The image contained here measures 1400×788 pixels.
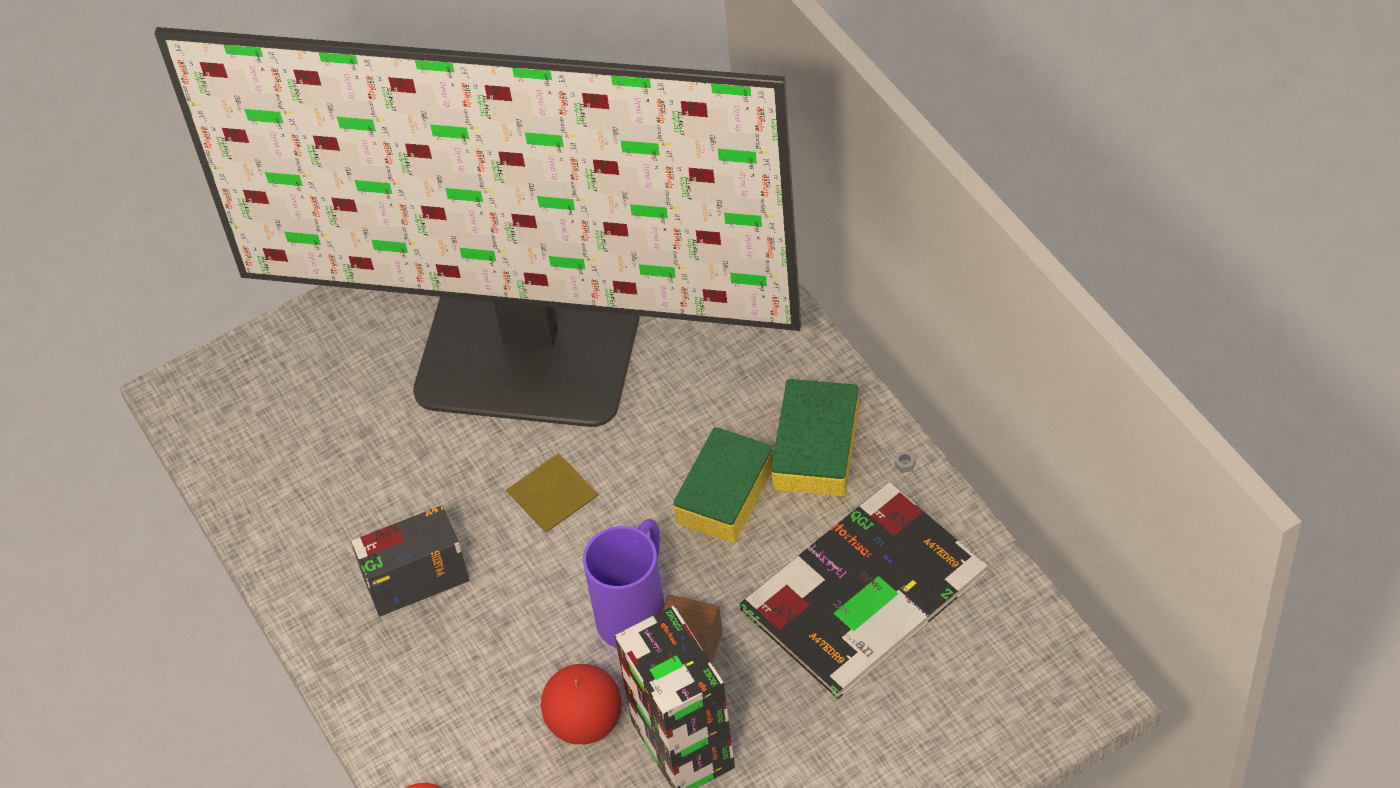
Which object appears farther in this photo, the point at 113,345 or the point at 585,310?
the point at 113,345

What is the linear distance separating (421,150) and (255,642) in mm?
1289

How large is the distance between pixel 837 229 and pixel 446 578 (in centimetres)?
64.8

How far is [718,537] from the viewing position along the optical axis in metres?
2.50

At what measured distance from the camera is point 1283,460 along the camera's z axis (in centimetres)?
355.0

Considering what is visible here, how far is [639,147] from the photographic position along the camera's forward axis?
2.34 metres

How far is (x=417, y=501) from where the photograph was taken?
8.394 ft

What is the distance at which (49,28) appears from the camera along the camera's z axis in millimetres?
4242

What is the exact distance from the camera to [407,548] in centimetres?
243.9

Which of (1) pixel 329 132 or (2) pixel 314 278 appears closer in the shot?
(1) pixel 329 132

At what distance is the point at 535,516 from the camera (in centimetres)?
253.4

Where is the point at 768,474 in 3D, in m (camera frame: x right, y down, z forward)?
(0.069, 0.082, 2.536)

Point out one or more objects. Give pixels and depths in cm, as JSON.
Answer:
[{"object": "book", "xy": [863, 589], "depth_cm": 244.3}, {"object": "sponge", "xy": [815, 437], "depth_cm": 252.3}]

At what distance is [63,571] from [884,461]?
5.021 ft

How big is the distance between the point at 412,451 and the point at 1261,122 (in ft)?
6.04

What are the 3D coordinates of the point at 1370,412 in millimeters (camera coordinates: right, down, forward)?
(962, 27, 3587)

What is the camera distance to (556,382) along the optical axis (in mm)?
2622

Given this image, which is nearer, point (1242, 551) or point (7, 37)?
point (1242, 551)
